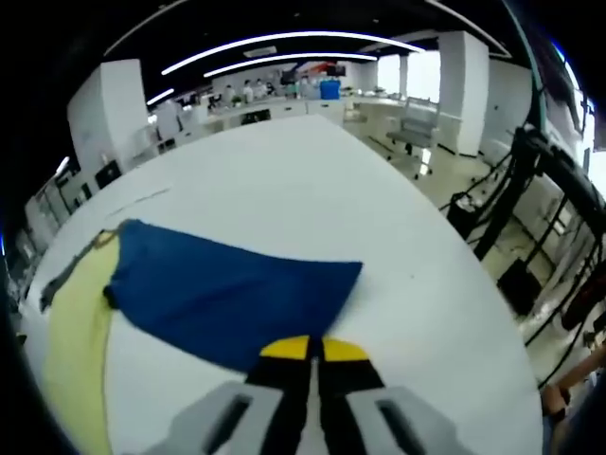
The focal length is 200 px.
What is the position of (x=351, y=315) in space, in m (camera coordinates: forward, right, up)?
(0.137, 0.029, -0.052)

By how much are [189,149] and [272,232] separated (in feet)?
2.327

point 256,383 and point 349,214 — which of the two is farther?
point 349,214

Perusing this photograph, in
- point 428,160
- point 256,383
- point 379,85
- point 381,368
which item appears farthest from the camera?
point 379,85

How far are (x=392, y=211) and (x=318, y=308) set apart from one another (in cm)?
15.1

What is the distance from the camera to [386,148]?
2.454 metres

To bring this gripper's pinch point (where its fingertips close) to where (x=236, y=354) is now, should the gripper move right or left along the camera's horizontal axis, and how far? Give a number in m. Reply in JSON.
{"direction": "left", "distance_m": 0.062}

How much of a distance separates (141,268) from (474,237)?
184.4cm

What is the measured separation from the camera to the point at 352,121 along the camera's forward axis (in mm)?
3435

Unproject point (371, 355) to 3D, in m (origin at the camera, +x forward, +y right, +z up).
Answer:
(0.112, 0.040, -0.074)

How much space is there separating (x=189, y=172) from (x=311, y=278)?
431 mm

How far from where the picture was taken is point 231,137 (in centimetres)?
60.6

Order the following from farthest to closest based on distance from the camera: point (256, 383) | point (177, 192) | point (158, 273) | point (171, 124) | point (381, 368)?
1. point (171, 124)
2. point (177, 192)
3. point (158, 273)
4. point (381, 368)
5. point (256, 383)

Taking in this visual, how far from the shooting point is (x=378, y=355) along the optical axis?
11.1cm

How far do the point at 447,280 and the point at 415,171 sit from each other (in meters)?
2.263

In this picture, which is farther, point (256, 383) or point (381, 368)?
point (381, 368)

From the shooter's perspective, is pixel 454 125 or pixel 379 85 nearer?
pixel 454 125

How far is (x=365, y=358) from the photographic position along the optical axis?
0.264ft

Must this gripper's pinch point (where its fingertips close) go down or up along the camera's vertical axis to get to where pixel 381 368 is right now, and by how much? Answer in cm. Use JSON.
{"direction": "down", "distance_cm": 2.5}

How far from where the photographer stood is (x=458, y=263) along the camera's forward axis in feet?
0.517

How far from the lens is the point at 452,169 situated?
2.030m

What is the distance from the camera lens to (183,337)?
4.74 inches

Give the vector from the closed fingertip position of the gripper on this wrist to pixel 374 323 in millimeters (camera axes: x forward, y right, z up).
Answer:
(2, 34, -2)

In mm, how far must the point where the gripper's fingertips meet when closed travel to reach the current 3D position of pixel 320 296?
23

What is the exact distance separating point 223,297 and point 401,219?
0.654ft

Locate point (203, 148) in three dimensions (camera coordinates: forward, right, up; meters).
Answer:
(0.575, -0.386, 0.338)

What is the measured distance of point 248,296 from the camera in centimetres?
14.9
